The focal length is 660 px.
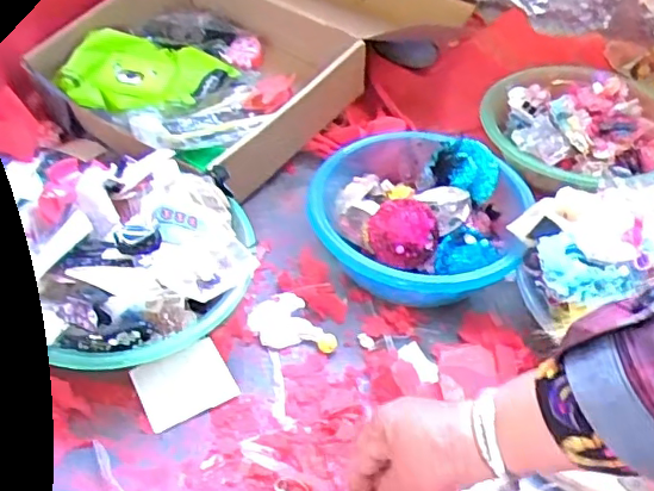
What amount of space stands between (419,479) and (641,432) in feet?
0.420

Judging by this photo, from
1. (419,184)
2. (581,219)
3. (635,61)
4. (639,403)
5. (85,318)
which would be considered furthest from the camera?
(635,61)

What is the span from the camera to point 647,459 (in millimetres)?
332

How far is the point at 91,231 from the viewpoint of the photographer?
0.564 m

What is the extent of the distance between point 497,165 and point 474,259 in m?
0.134

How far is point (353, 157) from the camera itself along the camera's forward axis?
29.45 inches

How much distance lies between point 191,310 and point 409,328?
0.214m

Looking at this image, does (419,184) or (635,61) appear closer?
(419,184)

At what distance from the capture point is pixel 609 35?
42.33 inches

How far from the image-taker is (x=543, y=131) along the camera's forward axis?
0.780 m

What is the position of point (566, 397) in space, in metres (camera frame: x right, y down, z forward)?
(0.126, 0.080, 0.351)

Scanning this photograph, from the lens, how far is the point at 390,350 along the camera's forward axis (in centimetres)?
61.5

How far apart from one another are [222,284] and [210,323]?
0.035 m

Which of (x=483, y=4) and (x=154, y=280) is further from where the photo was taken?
(x=483, y=4)

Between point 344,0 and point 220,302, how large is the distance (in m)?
0.762

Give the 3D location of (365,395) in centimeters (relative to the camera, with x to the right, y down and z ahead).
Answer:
(3.5, 13.6, 60.4)

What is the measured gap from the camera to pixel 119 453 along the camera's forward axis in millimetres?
555

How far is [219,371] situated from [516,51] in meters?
0.720

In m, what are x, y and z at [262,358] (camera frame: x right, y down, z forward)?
(-0.060, 0.106, 0.624)

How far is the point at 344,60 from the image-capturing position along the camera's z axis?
0.797 metres

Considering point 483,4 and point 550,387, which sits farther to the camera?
point 483,4

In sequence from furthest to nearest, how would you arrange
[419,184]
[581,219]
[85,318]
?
[419,184] > [581,219] > [85,318]

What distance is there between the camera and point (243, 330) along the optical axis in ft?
2.092
